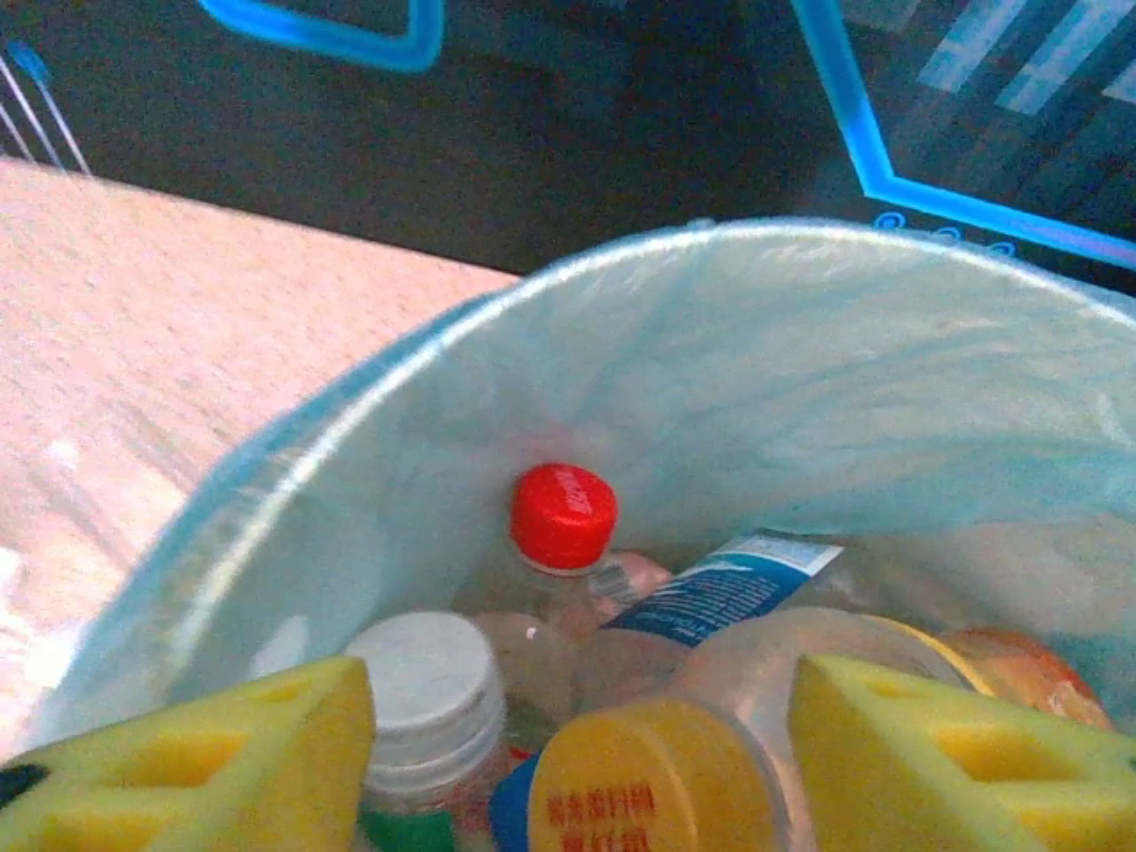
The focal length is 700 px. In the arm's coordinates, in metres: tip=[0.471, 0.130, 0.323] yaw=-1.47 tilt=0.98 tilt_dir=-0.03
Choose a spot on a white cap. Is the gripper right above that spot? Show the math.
White cap: at (423, 693)
Spot straight below the gripper: (572, 698)
Error right in the image ≈ -0.022 m
Error up in the image ≈ 0.010 m
Image right, in the arm's axes = (cos(yaw), sin(yaw)) = (cos(-1.47), sin(-1.47)) = (0.101, -0.995)
Image up, in the arm's axes = (-sin(yaw), cos(yaw)) = (0.995, 0.101)
Move = error right × image right + error up × image up = -0.022 × (0.101, -0.995) + 0.010 × (0.995, 0.101) = (0.008, 0.023) m
New position = tip + move = (0.471, 0.130) + (0.008, 0.023) = (0.479, 0.153) m
Distance to move = √(0.008² + 0.023²) = 0.024 m
Lined up (within 0.02 m)? 0.024 ≥ 0.02, so no
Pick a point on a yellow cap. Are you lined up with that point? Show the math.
Yellow cap: at (648, 781)
Spot straight below the gripper: (572, 698)
Error right in the image ≈ 0.008 m
Error up in the image ≈ -0.011 m
Image right, in the arm's axes = (cos(yaw), sin(yaw)) = (cos(-1.47), sin(-1.47)) = (0.101, -0.995)
Image up, in the arm's axes = (-sin(yaw), cos(yaw)) = (0.995, 0.101)
Move = error right × image right + error up × image up = 0.008 × (0.101, -0.995) + (-0.011) × (0.995, 0.101) = (-0.010, -0.009) m
New position = tip + move = (0.471, 0.130) + (-0.010, -0.009) = (0.461, 0.121) m
Distance to move = √((-0.010)² + (-0.009)²) = 0.013 m
Lined up (within 0.02 m)? 0.013 < 0.02, so yes
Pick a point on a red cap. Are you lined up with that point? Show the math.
Red cap: at (565, 519)
Spot straight below the gripper: (572, 698)
Error right in the image ≈ 0.012 m
Error up in the image ≈ 0.058 m
Image right, in the arm's axes = (cos(yaw), sin(yaw)) = (cos(-1.47), sin(-1.47)) = (0.101, -0.995)
Image up, in the arm's axes = (-sin(yaw), cos(yaw)) = (0.995, 0.101)
Move = error right × image right + error up × image up = 0.012 × (0.101, -0.995) + 0.058 × (0.995, 0.101) = (0.059, -0.006) m
New position = tip + move = (0.471, 0.130) + (0.059, -0.006) = (0.530, 0.124) m
Distance to move = √(0.059² + (-0.006)²) = 0.059 m
Lined up (within 0.02 m)? 0.059 ≥ 0.02, so no
